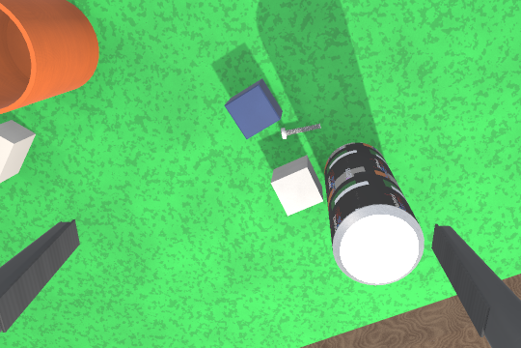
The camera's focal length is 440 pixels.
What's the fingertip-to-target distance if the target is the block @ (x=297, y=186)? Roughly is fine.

Approximately 22 cm.

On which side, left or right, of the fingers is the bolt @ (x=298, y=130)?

Right.

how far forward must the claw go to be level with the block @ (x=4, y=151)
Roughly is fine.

Approximately 21 cm.

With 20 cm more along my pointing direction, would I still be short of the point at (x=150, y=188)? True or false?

True.

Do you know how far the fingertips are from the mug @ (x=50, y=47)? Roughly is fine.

Approximately 23 cm.

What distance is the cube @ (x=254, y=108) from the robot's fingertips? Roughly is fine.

Approximately 21 cm.

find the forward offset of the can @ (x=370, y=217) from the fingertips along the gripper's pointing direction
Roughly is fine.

Approximately 10 cm.

